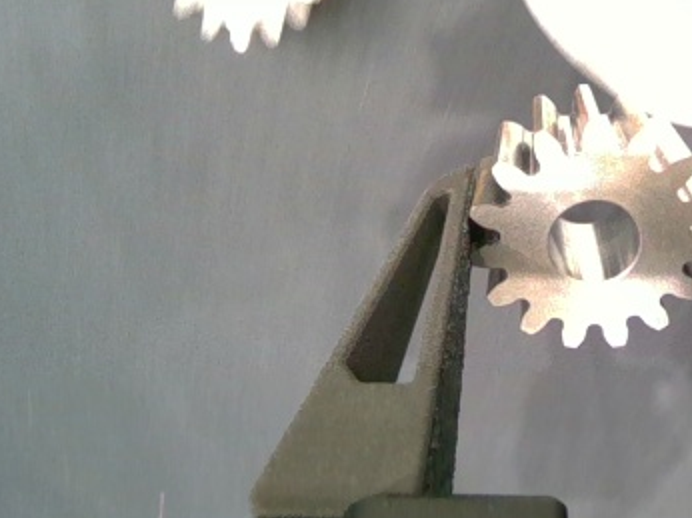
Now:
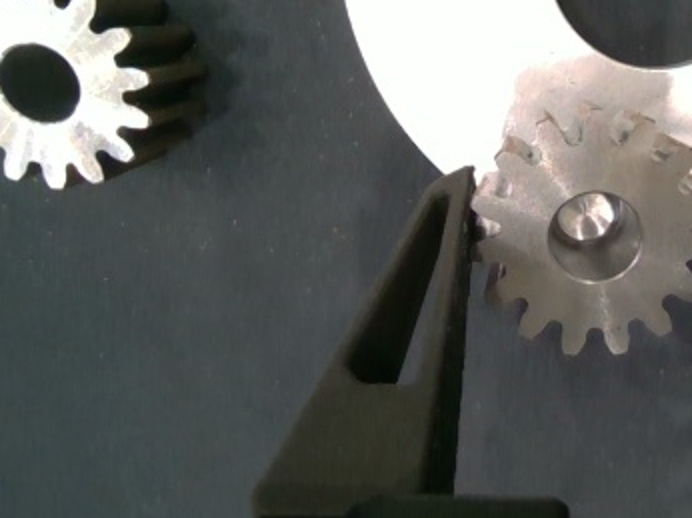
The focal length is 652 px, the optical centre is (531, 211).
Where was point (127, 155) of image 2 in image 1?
[300, 25]
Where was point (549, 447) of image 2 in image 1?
hidden
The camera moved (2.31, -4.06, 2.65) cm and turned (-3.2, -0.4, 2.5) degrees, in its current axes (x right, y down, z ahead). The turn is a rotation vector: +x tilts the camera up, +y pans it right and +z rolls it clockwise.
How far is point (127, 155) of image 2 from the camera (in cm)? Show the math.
Same point in image 1: (300, 25)
Lens distortion: small
Without the rotation = (300, 25) rotated by (3.2, 0.4, -2.5) degrees = (292, -4)
Parallax in x = 292 - 127 = 165 px
Pixels from centre = 292 - 531 = -239 px
Depth = (focal length * move right - pixels from centre * move ahead) / parallax = (652 * 2.31 - (-239) * 2.65) / 165 = (1506.12 - (-633.35)) / 165 = 2139.47 / 165 = 13.0 cm
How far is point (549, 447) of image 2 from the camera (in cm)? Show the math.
Same point in image 1: hidden, so can't triangulate
Estimated depth ≈ 18.5 cm
